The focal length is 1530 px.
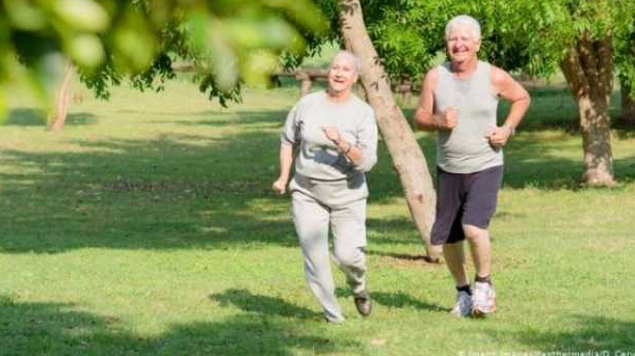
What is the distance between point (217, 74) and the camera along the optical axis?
2218 millimetres

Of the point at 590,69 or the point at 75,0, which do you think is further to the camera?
the point at 590,69

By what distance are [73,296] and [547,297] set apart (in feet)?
12.8

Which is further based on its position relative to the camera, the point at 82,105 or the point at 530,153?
the point at 82,105

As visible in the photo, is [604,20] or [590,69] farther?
[590,69]

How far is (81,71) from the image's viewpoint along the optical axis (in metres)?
2.34

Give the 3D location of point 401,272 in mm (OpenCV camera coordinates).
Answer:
(789, 886, 14308)

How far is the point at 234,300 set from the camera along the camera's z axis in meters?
12.2

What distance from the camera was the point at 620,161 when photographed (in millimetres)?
34020

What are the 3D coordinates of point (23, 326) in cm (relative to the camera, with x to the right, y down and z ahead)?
(-208, 105, 1082)

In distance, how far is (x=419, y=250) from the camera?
54.0 ft

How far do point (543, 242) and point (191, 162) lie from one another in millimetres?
19876

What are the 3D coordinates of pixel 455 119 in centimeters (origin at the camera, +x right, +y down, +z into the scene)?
(91, -38, 1008)

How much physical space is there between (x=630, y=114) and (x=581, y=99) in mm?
15892

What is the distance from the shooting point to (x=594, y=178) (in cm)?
2739

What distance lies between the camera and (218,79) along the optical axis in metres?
2.25

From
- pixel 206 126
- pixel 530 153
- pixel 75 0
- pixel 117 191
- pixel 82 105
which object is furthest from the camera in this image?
pixel 82 105

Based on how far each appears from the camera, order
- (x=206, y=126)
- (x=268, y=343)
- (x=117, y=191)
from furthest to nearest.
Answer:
1. (x=206, y=126)
2. (x=117, y=191)
3. (x=268, y=343)

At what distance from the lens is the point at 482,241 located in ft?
33.8

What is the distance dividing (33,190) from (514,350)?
2007cm

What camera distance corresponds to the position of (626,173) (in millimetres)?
30503

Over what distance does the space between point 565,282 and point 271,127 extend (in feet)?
122

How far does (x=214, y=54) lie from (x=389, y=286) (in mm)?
11089
